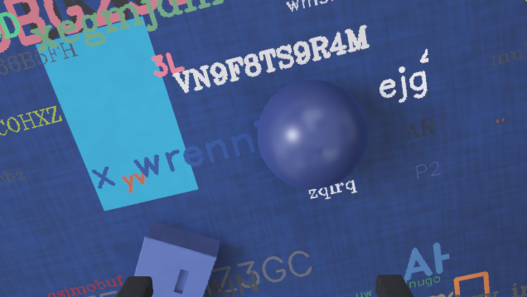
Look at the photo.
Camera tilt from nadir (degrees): 17
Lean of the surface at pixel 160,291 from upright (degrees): 90
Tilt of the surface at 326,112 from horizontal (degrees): 36
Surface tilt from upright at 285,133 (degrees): 53
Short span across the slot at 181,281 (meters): 0.006
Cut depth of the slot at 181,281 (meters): 0.003
